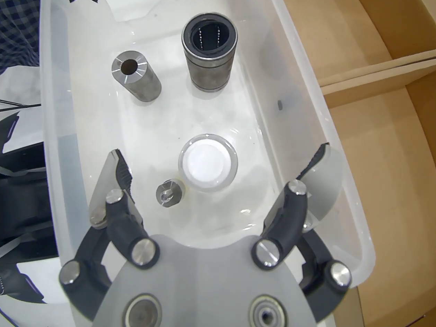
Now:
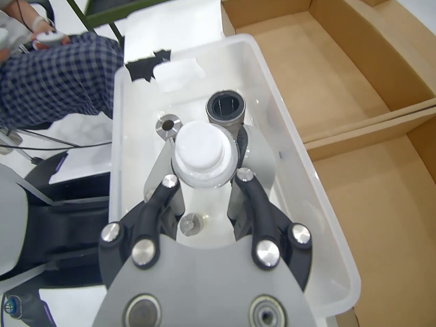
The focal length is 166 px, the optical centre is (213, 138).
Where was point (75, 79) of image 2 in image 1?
[4, 16]
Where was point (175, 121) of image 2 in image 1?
[140, 63]
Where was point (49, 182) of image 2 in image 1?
[3, 151]
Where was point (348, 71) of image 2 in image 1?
[353, 9]
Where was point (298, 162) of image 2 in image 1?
[309, 112]
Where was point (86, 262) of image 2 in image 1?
hidden
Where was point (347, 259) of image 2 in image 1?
[361, 225]
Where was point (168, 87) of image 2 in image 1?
[126, 12]
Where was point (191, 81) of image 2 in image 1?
[159, 3]
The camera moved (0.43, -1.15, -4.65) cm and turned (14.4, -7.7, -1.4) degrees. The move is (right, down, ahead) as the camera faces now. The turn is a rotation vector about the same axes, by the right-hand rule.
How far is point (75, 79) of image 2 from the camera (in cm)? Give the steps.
Same point in image 1: (4, 16)
Lens distortion: too large to triangulate
Depth ≈ 43.3 cm
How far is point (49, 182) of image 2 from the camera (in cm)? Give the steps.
Same point in image 1: (3, 151)
Lens distortion: too large to triangulate
Depth ≈ 52.5 cm
